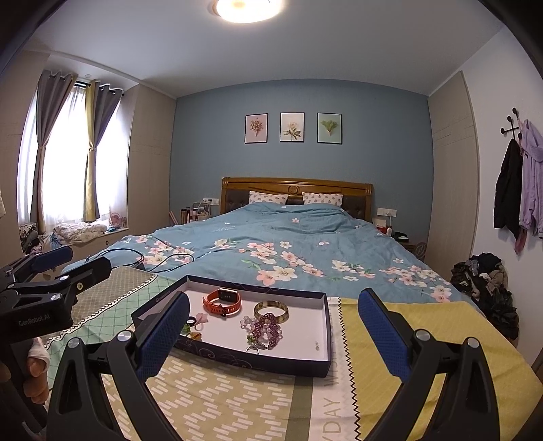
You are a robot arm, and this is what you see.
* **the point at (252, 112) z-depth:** 2335 millimetres
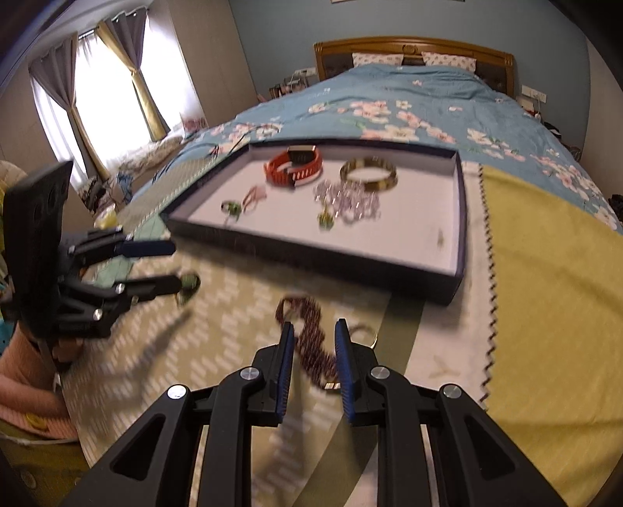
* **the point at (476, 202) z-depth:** 189 millimetres
